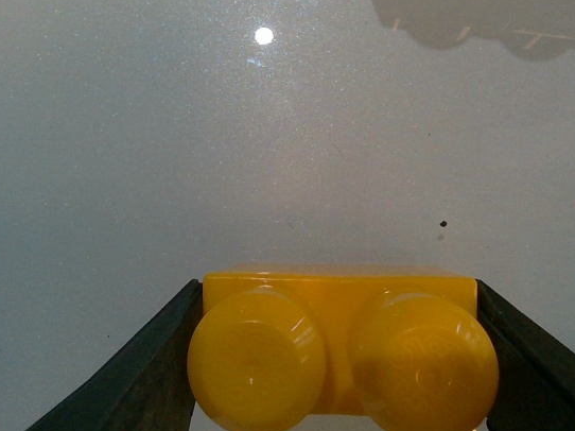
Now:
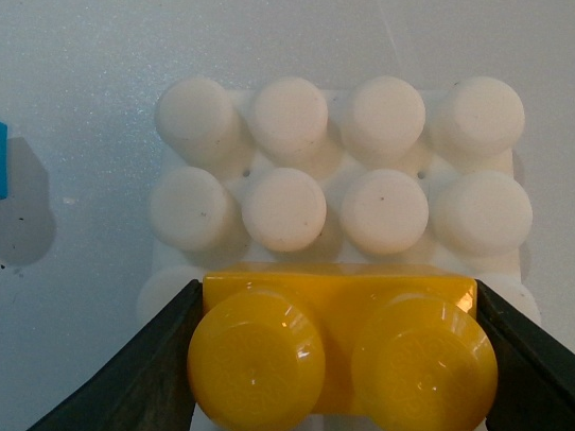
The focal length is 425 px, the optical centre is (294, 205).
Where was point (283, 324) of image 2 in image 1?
moved
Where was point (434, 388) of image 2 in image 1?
moved
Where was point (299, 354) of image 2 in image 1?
moved
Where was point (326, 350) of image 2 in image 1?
moved
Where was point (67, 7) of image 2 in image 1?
out of view
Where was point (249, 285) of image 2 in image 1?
moved
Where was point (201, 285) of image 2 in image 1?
on the gripper
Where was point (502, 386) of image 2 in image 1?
on the gripper
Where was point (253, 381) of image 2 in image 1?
moved
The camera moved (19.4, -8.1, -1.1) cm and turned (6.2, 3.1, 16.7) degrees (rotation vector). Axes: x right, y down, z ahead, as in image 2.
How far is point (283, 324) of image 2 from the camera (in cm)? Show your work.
Same point in image 1: it moved, so can't triangulate
Estimated depth ~ 7.6 cm
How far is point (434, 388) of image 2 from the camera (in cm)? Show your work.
Same point in image 1: it moved, so can't triangulate
Estimated depth ~ 7.3 cm
